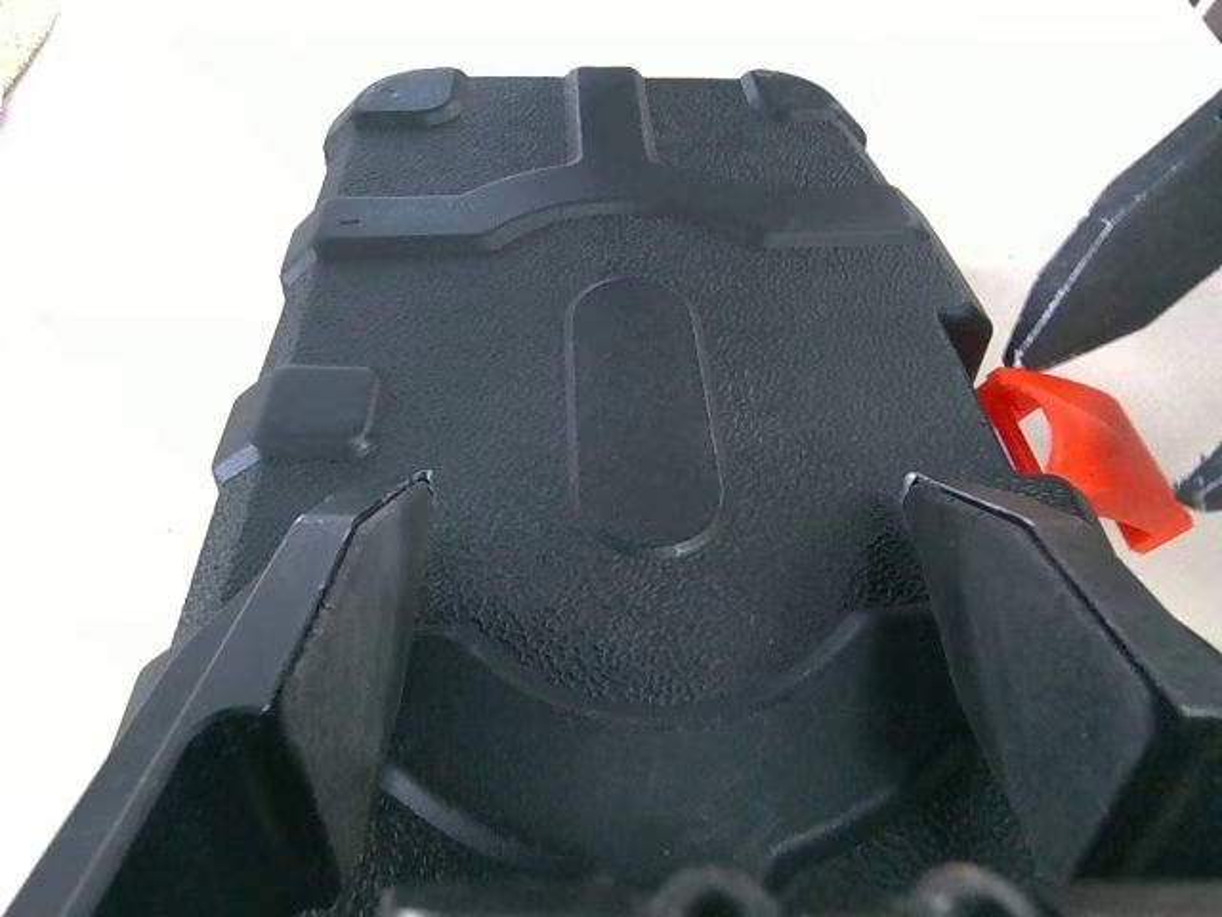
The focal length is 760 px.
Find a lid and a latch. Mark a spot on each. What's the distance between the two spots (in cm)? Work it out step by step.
Lid: at (642, 383), depth ≈ 11.8 cm
Latch: at (1077, 449), depth ≈ 11.5 cm
Offset in the image plane ≈ 6.8 cm
Depth offset = 11.8 − 11.5 = 0.3 cm
Distance = √(offset in the image plane² + depth offset²) = √(6.8² + 0.3²) = 6.8 cm
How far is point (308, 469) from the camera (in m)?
0.108
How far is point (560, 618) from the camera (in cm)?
9.6
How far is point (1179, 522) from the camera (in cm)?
11.6
